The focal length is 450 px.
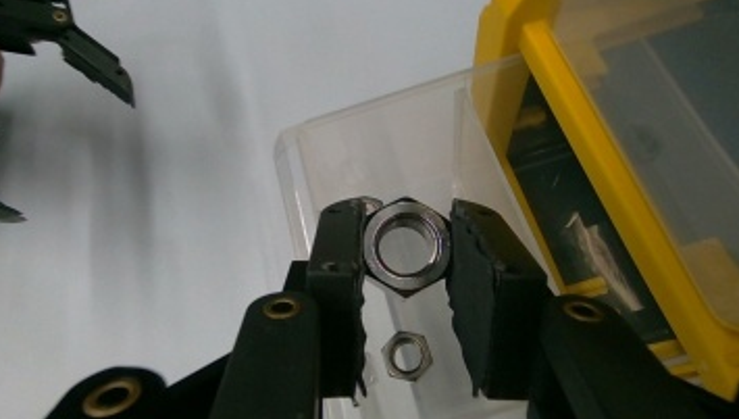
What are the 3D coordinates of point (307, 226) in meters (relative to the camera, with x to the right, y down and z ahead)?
(-0.022, 0.006, 0.162)

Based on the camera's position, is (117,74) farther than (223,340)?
No

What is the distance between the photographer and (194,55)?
1.128ft

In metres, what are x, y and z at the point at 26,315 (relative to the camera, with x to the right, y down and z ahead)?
(-0.210, 0.065, 0.271)

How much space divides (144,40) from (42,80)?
8.6 cm

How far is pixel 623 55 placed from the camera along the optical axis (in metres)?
0.149

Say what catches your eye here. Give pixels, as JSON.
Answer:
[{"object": "open clear plastic drawer", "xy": [338, 157]}, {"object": "large steel hex nut", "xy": [373, 251]}, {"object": "smaller hex nut", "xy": [404, 355]}]

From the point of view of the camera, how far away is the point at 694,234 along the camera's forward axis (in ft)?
0.413

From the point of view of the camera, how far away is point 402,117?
0.192 m

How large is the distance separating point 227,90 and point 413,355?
0.736 ft

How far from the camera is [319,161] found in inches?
7.64

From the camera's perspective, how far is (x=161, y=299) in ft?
0.875

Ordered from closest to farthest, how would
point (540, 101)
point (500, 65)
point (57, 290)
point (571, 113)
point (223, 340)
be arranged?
point (571, 113) < point (500, 65) < point (540, 101) < point (223, 340) < point (57, 290)

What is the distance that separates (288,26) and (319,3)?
32 millimetres

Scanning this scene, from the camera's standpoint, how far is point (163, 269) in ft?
0.899

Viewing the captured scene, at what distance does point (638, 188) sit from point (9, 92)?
43.0cm

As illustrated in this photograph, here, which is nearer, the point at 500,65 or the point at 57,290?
the point at 500,65

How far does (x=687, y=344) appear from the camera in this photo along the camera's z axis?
125 millimetres
